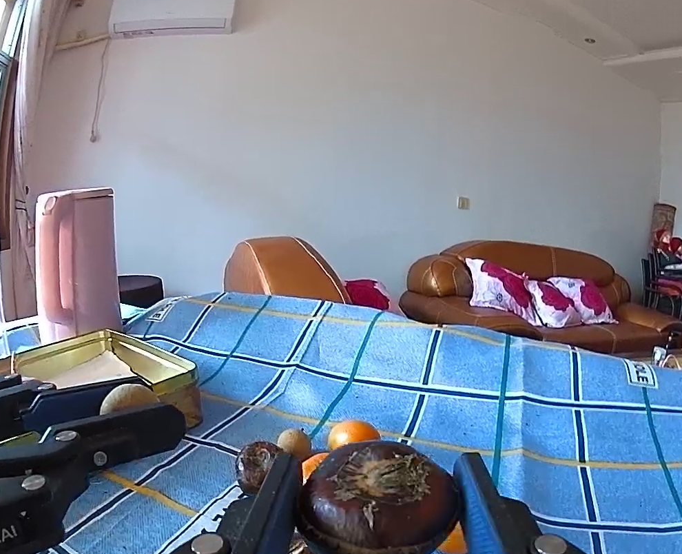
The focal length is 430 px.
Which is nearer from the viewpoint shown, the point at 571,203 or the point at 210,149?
the point at 210,149

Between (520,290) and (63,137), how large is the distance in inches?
119.59

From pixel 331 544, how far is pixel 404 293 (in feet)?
9.13

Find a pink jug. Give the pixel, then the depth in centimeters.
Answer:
[77,265], 49.5 centimeters

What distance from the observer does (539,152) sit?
3.10 meters

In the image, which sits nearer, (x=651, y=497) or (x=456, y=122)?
(x=651, y=497)

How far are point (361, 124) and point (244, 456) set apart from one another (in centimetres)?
271.1

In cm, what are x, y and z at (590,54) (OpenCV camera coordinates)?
(225.0, -224.9, 311.3)

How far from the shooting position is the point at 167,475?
0.27 meters

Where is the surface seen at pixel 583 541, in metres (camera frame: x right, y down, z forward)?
(0.153, 0.161, 0.195)

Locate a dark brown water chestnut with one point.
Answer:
[377,510]

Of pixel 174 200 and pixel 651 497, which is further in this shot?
pixel 174 200

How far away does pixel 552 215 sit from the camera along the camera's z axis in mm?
3200

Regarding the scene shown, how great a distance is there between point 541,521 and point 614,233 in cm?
408.1

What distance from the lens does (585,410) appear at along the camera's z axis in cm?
33.8

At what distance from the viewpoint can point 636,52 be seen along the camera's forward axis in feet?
9.13

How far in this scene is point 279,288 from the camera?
1.43m

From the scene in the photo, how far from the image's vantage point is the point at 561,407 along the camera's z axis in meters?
0.35

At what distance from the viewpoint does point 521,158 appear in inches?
120.78
